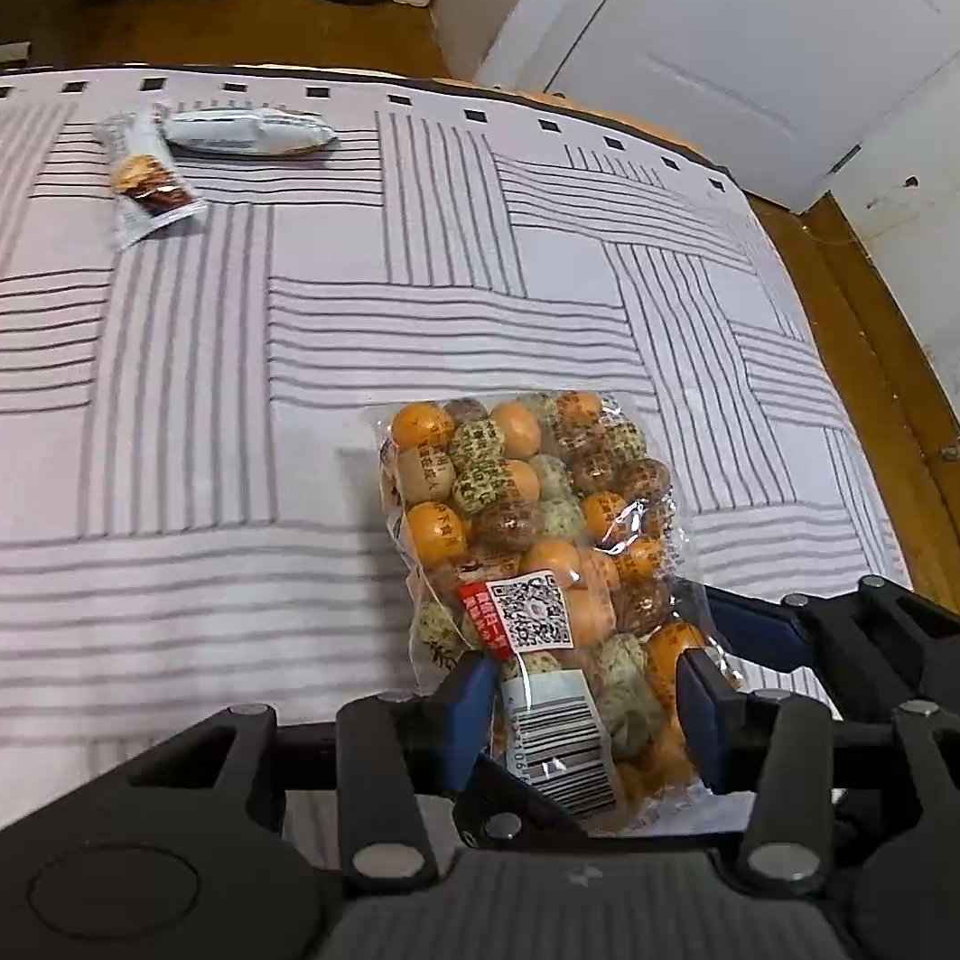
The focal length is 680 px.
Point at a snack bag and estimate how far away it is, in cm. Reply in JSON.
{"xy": [535, 527], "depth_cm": 18.3}
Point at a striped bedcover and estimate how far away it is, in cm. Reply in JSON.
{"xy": [114, 487], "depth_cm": 20.3}
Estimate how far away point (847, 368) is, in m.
1.46
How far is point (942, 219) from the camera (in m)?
1.34
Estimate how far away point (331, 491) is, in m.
0.25
